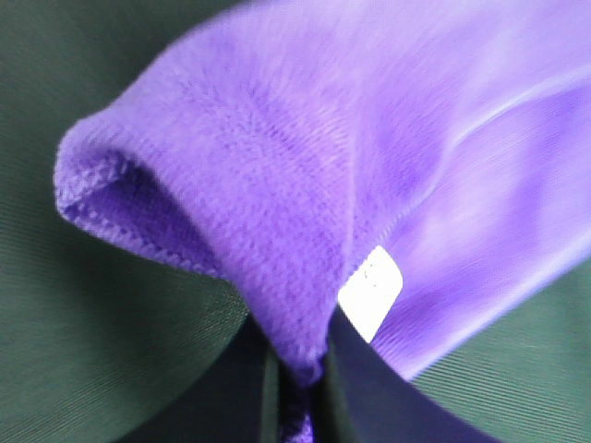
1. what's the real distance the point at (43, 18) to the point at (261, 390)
The estimated distance from the point at (261, 390) to the point at (43, 18) is 21.5 centimetres.
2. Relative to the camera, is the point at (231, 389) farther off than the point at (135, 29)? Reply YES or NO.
NO.
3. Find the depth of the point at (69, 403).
Measured from the camera, the point at (69, 403) is 20.9 centimetres away.
